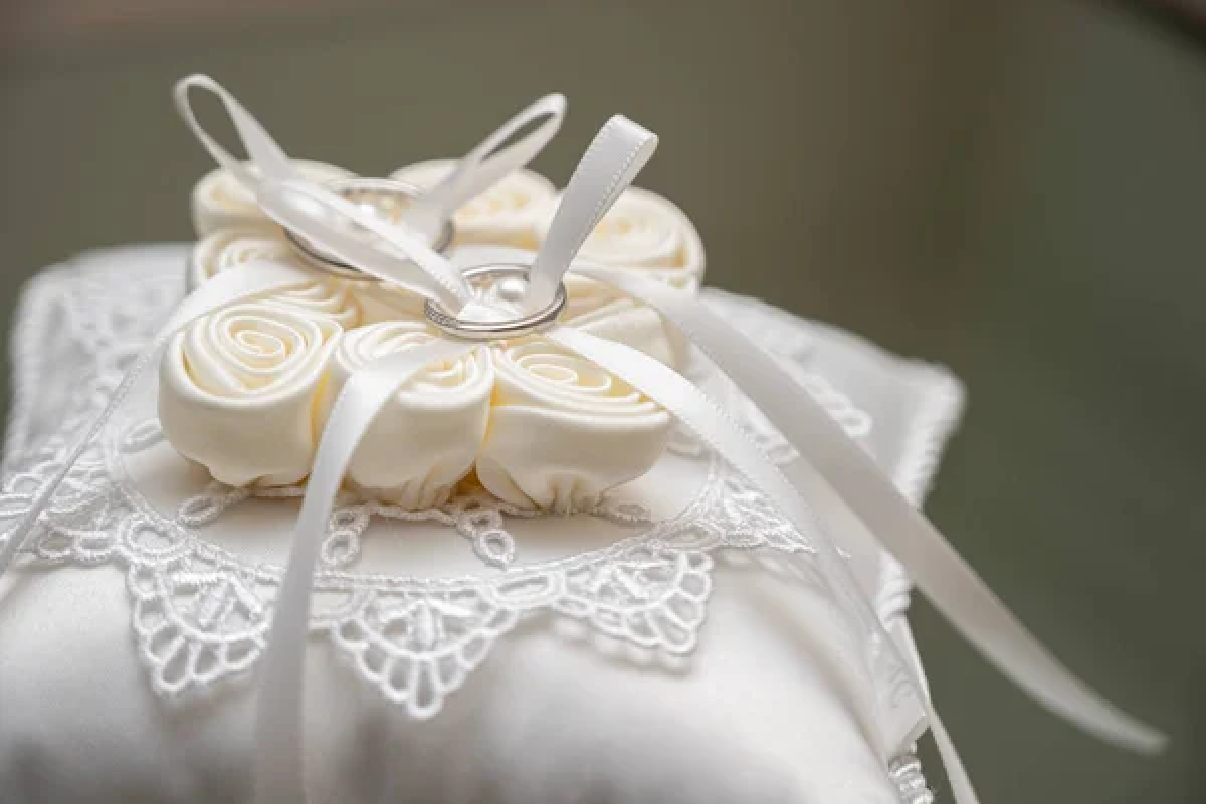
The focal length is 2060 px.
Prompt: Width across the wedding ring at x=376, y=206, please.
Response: approximately 0.021 metres

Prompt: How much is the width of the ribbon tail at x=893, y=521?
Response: approximately 0.006 metres

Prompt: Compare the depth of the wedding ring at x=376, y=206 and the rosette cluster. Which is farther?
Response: the wedding ring

